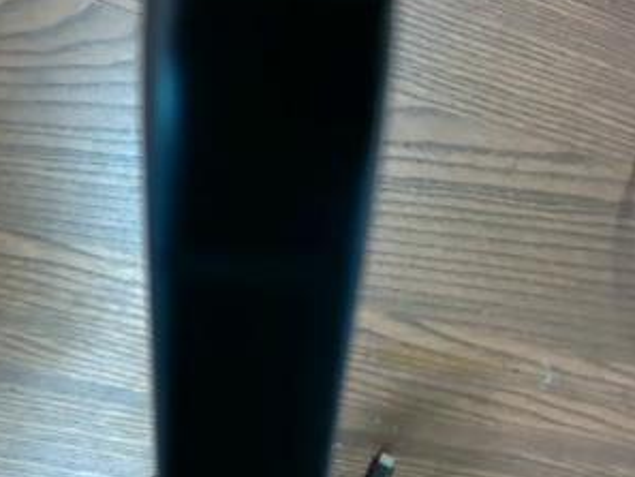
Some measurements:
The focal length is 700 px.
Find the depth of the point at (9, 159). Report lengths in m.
0.329

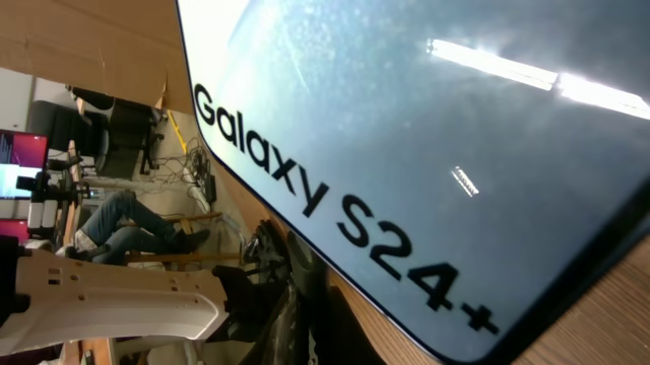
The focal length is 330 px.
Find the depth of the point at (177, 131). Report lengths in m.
2.831

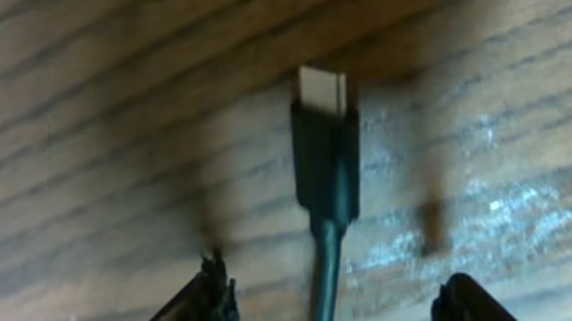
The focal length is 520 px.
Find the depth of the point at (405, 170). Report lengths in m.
0.093

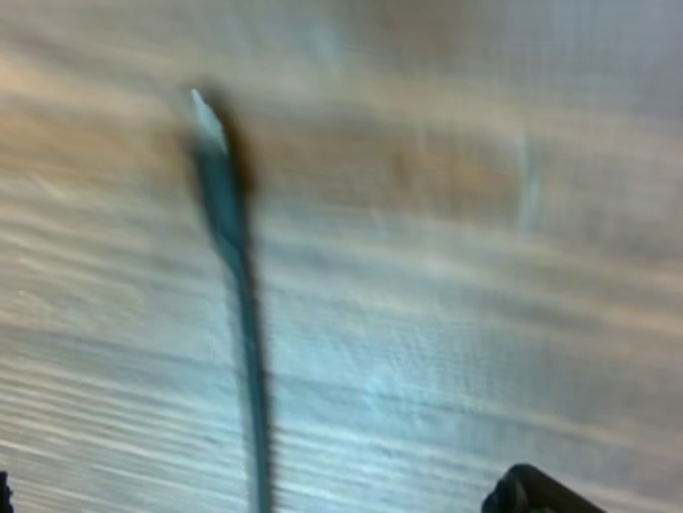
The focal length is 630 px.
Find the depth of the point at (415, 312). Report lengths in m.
0.141

